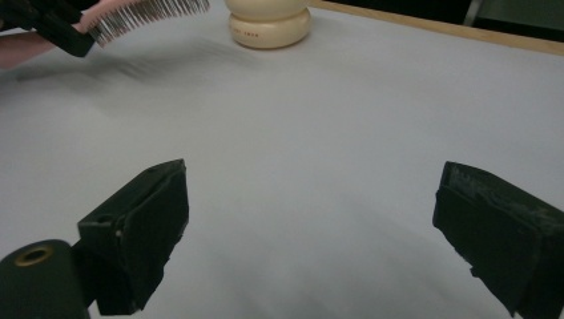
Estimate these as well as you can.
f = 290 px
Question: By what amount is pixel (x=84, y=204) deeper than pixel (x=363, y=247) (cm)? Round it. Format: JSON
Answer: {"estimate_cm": 3}

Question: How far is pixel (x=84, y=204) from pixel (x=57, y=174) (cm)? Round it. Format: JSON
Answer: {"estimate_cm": 4}

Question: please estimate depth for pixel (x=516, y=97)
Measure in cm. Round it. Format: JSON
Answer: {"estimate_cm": 25}

